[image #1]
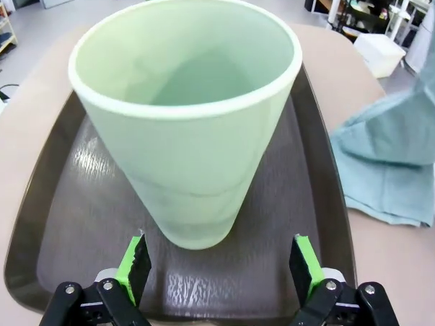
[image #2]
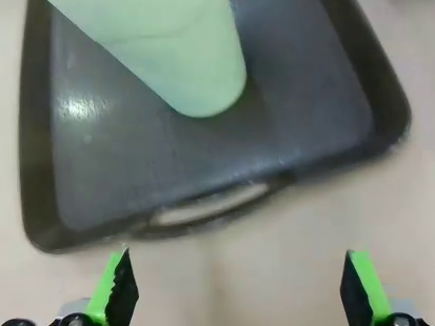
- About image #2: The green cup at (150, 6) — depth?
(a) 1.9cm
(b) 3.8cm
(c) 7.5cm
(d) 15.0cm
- (d) 15.0cm
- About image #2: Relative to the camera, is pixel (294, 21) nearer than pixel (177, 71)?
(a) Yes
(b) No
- (b) No
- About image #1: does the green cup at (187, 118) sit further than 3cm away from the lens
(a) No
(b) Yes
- (b) Yes
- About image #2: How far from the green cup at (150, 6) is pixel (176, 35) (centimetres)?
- 2.8cm
